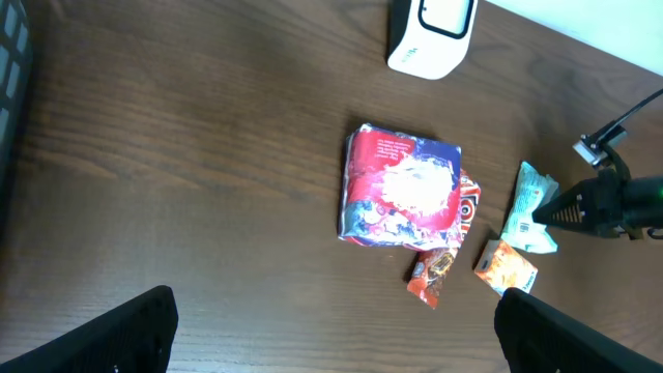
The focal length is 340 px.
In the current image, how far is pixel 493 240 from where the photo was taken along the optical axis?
17.13 inches

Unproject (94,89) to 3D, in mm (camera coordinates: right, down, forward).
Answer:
(-222, -90, 308)

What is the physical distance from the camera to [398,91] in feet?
1.421

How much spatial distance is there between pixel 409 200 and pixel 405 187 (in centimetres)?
1.4

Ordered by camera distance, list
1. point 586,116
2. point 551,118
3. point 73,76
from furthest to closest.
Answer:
point 586,116 > point 551,118 > point 73,76

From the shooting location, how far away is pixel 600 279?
0.530 meters

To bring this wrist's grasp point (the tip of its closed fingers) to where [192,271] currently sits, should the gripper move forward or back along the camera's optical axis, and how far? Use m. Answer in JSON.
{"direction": "forward", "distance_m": 0.222}

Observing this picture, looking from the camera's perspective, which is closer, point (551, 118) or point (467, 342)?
point (467, 342)

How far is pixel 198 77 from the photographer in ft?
1.130

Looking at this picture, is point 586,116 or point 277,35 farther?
point 586,116

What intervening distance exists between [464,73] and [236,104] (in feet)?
1.066

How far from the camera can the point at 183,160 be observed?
1.077 feet

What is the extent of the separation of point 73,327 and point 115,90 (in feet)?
0.696

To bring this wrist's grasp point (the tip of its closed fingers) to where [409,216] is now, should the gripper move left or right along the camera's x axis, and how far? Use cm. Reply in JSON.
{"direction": "right", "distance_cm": 7.6}

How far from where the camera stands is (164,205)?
0.317 metres

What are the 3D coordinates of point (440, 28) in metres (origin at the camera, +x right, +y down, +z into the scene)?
(0.123, -0.184, 0.387)

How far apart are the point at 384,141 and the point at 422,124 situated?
11.6 centimetres

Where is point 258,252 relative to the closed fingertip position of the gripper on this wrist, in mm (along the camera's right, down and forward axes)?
(-77, 32, 247)

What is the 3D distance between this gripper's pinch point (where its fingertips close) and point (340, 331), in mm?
294

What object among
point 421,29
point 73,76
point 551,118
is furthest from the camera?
point 551,118

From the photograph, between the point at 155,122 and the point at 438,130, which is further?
the point at 438,130

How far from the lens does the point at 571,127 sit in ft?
1.816

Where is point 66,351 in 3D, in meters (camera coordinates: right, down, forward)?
(-0.050, 0.031, 0.062)

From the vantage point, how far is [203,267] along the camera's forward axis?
12.66 inches

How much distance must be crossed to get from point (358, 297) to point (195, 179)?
21.5 centimetres

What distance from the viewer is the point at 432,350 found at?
1.315 feet

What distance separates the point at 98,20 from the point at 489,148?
48.5cm
